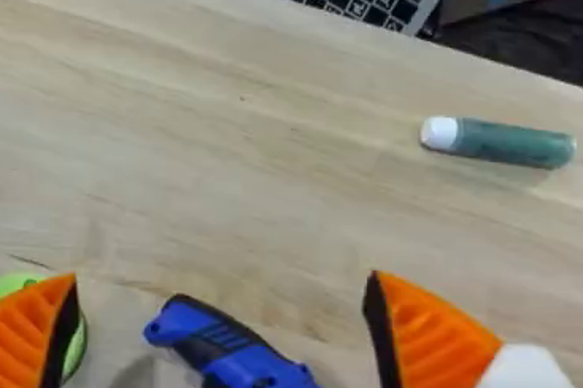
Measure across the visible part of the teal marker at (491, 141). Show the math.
Physical size ≈ 13.6 cm
Endpoints: (421, 130), (574, 154)
Size in pixels = √((574 − 421)² + (154 − 130)²) = 155 px
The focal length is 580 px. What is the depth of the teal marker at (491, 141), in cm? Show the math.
Distance = focal length × physical size / size in pixels = 580 × 13.6 / 155 = 50.9 cm
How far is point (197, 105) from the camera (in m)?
0.506
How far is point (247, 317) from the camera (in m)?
0.452
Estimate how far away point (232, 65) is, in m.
0.523
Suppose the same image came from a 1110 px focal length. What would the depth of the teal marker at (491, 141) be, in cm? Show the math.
Distance = focal length × physical size / size in pixels = 1110 × 13.6 / 155 = 97.4 cm
